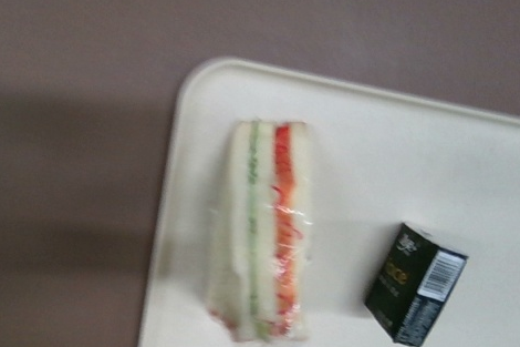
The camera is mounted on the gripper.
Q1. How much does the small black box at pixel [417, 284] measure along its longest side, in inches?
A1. Approximately 2.9in

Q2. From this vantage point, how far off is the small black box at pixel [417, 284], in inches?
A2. Approximately 11.8in

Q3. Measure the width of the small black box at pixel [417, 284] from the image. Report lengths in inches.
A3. Approximately 2.0in

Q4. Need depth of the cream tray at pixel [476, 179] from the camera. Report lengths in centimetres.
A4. Approximately 32.8cm

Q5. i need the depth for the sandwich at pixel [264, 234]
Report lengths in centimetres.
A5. Approximately 25.0cm

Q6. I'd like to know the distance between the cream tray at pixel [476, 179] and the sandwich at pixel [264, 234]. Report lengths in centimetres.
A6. Approximately 19.2cm

